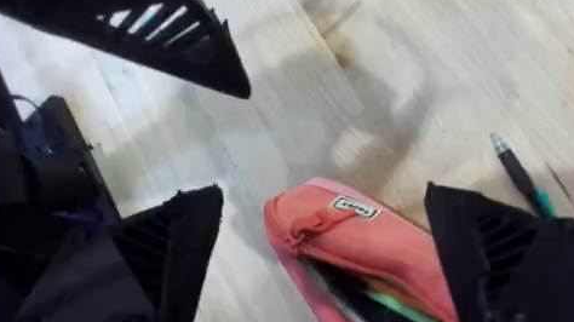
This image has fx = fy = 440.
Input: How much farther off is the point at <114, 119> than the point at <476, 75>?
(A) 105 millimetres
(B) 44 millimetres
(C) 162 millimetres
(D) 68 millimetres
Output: C
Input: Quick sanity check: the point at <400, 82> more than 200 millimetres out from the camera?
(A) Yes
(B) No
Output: A
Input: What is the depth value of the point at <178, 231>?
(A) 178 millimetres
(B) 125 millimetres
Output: A
